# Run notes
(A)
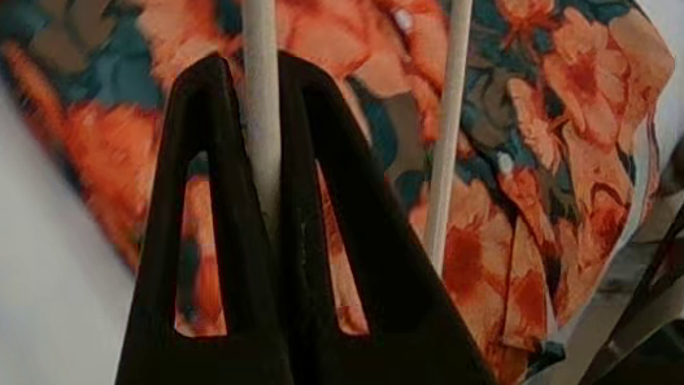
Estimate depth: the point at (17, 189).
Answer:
30.6 centimetres
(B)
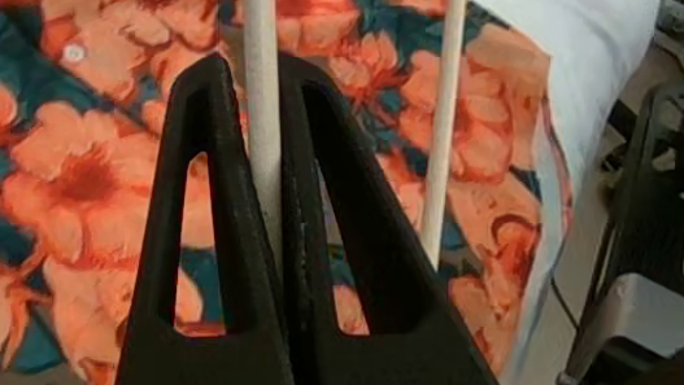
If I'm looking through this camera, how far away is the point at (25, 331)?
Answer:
39.2 centimetres
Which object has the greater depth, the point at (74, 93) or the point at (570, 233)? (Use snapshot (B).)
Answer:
the point at (570, 233)
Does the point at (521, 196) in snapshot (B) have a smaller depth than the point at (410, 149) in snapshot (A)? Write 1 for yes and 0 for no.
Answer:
0
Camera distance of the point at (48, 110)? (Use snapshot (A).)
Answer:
31.1 centimetres
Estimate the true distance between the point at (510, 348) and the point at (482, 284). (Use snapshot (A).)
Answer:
4.1 centimetres
